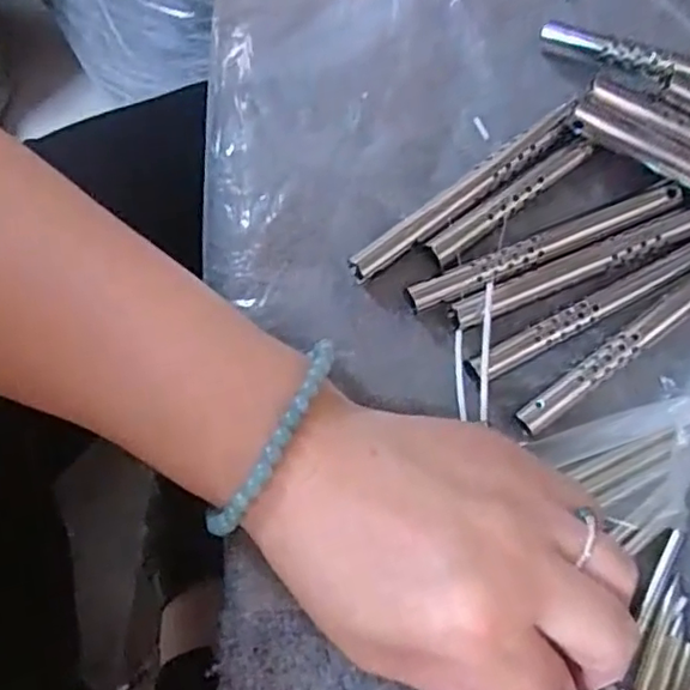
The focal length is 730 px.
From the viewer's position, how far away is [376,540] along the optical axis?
196 mm

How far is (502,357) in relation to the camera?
25.4 cm

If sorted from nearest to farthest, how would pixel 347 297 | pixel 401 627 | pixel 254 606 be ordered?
1. pixel 401 627
2. pixel 254 606
3. pixel 347 297

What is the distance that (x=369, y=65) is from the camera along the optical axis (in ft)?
0.916

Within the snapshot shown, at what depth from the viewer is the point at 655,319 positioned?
0.256 metres

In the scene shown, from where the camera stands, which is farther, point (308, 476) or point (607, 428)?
point (607, 428)

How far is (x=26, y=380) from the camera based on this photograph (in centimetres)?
24.0

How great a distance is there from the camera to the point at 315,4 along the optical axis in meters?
0.282

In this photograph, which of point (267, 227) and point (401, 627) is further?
point (267, 227)

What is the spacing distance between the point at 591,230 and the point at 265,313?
123mm

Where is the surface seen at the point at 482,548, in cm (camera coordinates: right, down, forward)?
(3.6, 5.3, 19.0)

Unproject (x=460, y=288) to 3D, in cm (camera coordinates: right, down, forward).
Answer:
(4.1, -2.0, 25.8)

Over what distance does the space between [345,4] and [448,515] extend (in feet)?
0.651

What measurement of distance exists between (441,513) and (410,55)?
179 millimetres

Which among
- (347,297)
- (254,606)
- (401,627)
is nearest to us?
(401,627)

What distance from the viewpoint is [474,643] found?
18.4cm

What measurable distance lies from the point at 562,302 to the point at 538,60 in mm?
100

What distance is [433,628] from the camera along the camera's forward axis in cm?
18.6

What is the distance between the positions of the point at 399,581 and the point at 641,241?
15.6 centimetres

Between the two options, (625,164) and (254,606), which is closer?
(254,606)

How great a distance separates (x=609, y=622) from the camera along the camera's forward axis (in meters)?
0.199

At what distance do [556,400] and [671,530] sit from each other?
5.8 cm

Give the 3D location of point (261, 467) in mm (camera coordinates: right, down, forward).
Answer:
(-23, 34, 205)
